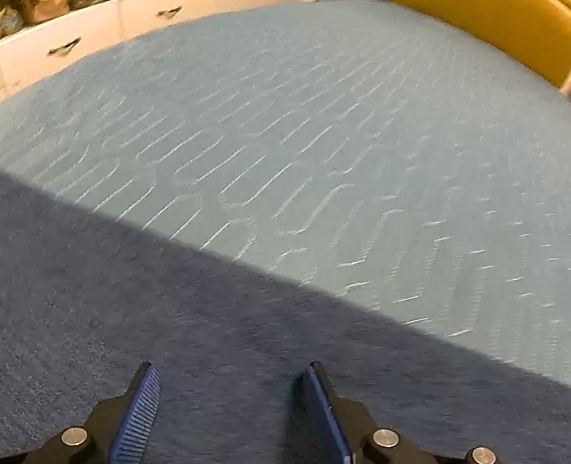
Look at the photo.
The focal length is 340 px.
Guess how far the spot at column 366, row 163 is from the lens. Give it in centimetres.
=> 23.6 centimetres.
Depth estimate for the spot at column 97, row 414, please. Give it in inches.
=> 2.8 inches.
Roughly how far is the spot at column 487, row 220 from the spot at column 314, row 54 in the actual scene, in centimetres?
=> 30.8 centimetres.
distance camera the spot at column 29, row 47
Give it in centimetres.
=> 80.4 centimetres.
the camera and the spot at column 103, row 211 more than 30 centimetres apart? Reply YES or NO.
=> NO.
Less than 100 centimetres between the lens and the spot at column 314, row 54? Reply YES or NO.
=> YES.
